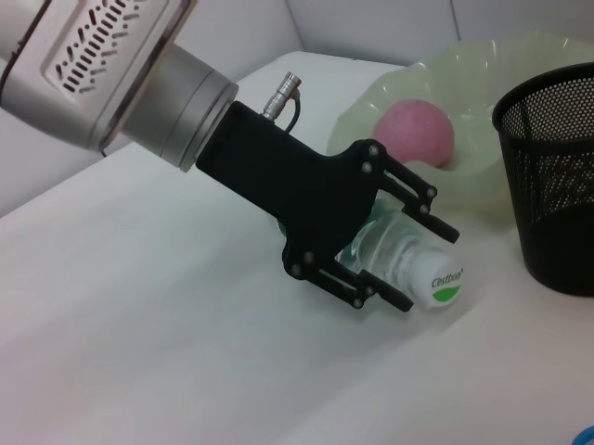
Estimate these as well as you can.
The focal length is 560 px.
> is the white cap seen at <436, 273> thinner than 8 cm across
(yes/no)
yes
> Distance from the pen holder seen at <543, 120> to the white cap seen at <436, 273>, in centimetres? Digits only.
10.6
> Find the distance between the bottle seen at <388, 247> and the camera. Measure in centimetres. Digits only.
34.0
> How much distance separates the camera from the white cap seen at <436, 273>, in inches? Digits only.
12.5
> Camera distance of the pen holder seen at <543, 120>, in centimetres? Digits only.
32.1
